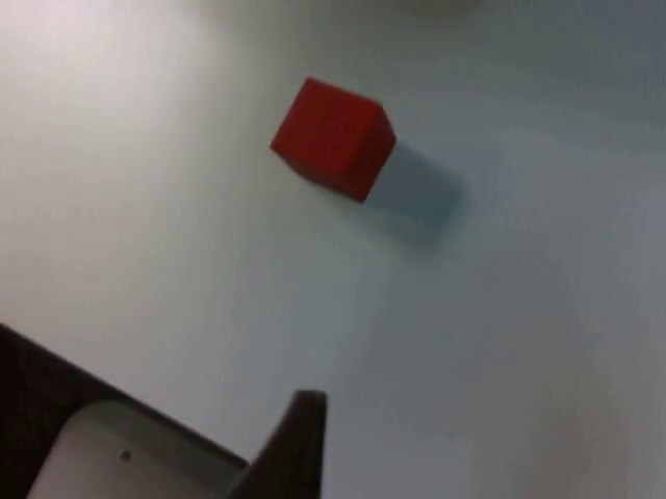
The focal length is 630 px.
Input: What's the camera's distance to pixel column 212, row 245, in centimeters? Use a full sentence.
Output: Pixel column 212, row 245 lies at roughly 41 centimeters from the camera.
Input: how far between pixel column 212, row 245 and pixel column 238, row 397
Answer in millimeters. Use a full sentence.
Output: Taking depth into account, pixel column 212, row 245 and pixel column 238, row 397 are 99 millimeters apart.
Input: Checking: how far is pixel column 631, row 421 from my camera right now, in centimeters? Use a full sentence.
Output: The distance from the camera to pixel column 631, row 421 is 32 centimeters.
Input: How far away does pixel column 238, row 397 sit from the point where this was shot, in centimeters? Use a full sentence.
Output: Measured from the camera, pixel column 238, row 397 is 39 centimeters away.
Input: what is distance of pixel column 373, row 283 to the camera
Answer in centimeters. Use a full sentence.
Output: In this image, the depth of pixel column 373, row 283 is roughly 37 centimeters.
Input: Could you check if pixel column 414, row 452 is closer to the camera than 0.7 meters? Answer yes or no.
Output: yes
